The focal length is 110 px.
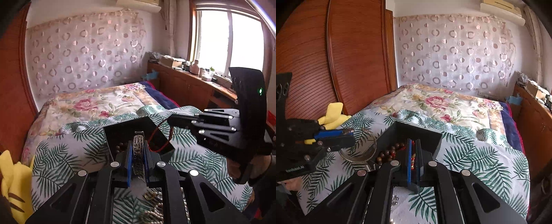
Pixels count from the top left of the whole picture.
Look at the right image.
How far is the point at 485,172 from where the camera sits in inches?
7.07

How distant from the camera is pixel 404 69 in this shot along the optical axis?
7.026 ft

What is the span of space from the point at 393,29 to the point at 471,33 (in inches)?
60.79

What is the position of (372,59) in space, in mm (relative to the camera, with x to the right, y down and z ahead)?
(-454, -627, 984)

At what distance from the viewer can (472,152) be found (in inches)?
9.33

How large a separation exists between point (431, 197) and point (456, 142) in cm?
16.5

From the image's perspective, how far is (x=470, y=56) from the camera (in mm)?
1433

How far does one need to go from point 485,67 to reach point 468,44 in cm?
49.2

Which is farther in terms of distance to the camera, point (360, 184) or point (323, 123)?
point (323, 123)

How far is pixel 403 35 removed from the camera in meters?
1.702

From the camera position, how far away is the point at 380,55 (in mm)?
1077

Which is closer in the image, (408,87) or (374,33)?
(374,33)

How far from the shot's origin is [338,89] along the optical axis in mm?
736

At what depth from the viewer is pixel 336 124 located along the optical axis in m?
0.557

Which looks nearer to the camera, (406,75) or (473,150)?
(473,150)

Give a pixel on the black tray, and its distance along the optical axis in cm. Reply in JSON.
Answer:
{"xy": [428, 136], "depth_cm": 24.1}

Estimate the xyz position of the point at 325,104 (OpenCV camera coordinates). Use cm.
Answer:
(-74.8, -9.6, 66.4)

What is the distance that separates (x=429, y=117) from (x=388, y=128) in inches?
24.51
